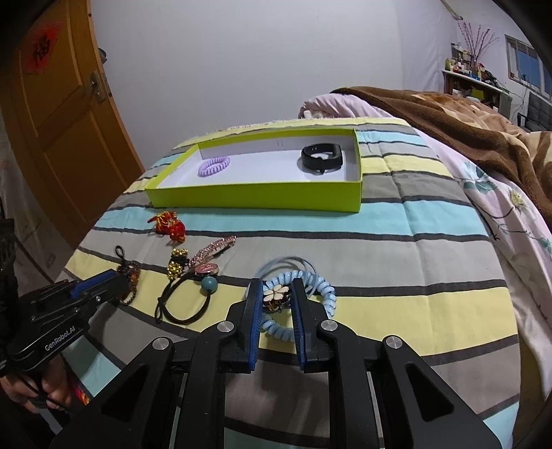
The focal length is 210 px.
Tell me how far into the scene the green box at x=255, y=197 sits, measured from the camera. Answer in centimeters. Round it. 21 centimeters.
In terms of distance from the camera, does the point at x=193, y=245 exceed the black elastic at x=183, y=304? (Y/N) Y.
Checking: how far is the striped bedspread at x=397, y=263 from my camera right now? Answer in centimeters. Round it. 14 centimeters.
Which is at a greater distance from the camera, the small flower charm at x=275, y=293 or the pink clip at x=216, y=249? The pink clip.
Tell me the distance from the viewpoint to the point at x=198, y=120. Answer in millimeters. 1163 millimeters.
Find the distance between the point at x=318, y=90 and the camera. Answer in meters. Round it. 1.20 meters.
